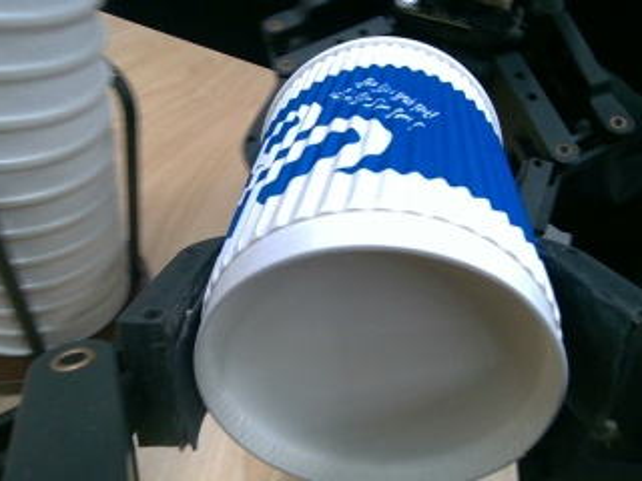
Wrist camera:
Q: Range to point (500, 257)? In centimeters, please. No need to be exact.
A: Approximately 6 cm.
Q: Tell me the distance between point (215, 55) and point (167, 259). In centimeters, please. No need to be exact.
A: 34 cm or so.
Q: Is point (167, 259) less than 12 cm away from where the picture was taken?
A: No
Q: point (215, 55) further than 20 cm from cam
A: Yes
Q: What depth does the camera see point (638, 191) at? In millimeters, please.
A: Somewhere near 284 mm.
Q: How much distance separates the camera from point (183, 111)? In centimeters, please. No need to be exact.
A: I'd say 42 cm.
